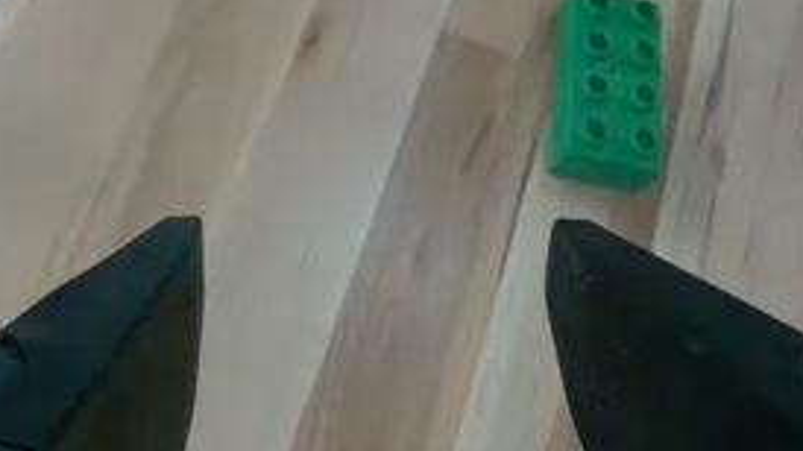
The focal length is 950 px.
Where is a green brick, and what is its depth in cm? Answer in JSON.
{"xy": [611, 80], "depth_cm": 30.6}
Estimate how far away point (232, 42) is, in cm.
31.7
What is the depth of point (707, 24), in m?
0.341
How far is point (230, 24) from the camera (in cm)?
32.0
